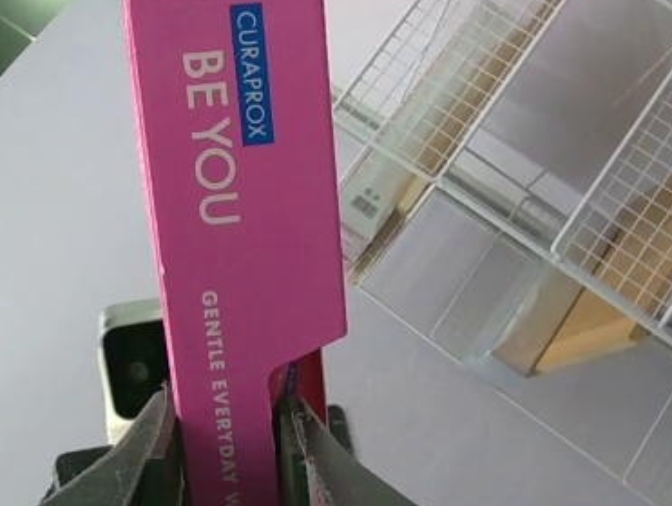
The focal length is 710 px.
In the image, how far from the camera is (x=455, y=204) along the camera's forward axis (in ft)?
2.918

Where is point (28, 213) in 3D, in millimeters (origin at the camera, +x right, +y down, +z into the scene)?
(-369, -49, 815)

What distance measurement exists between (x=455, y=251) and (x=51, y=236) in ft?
1.581

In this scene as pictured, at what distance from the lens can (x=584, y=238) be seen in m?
0.660

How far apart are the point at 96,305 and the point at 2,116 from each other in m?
0.273

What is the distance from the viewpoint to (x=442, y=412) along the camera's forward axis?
0.809m

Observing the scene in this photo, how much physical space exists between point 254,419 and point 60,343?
720 mm

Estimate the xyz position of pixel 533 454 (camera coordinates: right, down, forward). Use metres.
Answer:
(0.219, 0.225, 0.807)

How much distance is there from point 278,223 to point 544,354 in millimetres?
503

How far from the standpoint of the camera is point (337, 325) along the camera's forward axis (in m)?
0.125

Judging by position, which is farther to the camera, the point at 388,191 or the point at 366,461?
the point at 366,461

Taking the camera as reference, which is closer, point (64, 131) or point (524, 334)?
point (524, 334)

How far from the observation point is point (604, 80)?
0.639 metres

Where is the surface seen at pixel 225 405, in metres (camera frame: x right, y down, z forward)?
(-0.020, 0.027, 0.123)

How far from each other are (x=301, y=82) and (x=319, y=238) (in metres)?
0.026

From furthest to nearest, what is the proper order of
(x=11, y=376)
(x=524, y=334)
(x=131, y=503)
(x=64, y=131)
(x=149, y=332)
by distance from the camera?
(x=64, y=131)
(x=11, y=376)
(x=524, y=334)
(x=149, y=332)
(x=131, y=503)

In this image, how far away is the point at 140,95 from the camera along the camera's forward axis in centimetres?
11.5

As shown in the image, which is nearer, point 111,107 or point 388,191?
point 388,191

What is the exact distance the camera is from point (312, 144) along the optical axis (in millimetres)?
120

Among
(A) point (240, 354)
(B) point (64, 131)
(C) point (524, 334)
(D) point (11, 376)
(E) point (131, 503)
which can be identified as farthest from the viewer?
(B) point (64, 131)

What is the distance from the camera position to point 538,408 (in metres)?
0.827

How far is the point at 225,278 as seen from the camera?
12.0 cm
